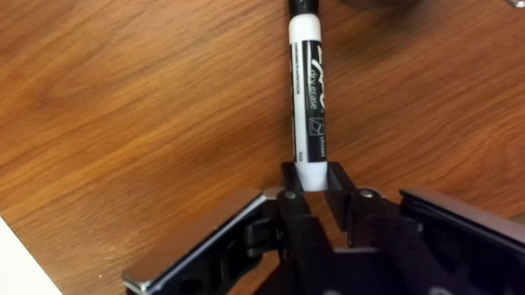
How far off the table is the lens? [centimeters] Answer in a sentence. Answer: The lens's height over the table is 18.9 centimeters.
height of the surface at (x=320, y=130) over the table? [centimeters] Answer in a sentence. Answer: The surface at (x=320, y=130) is 3.1 centimeters above the table.
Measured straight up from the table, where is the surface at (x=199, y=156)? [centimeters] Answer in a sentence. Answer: The surface at (x=199, y=156) is 0.0 centimeters above the table.
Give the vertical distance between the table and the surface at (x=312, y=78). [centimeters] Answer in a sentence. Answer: Measured up from the table, the surface at (x=312, y=78) is at 2.7 centimeters.
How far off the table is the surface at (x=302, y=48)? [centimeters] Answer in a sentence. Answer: Measured up from the table, the surface at (x=302, y=48) is at 2.2 centimeters.
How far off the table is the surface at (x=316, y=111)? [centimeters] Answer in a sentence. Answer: The surface at (x=316, y=111) is 3.0 centimeters above the table.
